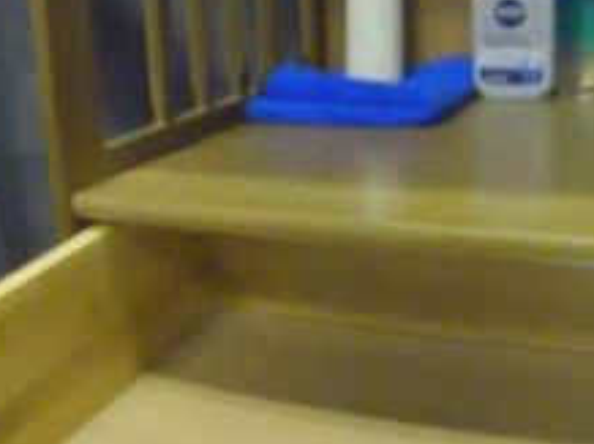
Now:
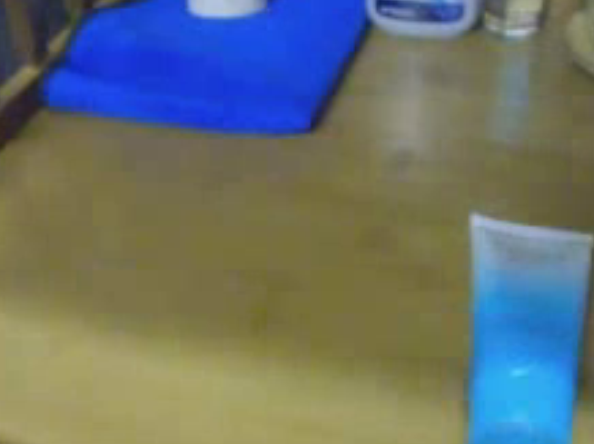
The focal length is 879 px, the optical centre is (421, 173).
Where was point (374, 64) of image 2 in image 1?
[481, 111]
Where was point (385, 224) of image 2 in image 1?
[487, 151]
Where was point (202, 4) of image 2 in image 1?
[357, 72]
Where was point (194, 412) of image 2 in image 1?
[352, 204]
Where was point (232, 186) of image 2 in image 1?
[383, 141]
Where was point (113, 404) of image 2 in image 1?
[295, 203]
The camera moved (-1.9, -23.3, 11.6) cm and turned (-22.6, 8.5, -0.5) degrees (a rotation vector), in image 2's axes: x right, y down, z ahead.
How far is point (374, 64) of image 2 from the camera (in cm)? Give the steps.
Same point in image 1: (481, 111)
Lens distortion: too large to triangulate
Depth ≈ 45.2 cm
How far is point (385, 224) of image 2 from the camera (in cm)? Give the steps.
Same point in image 1: (487, 151)
Lens distortion: too large to triangulate
Depth ≈ 34.9 cm
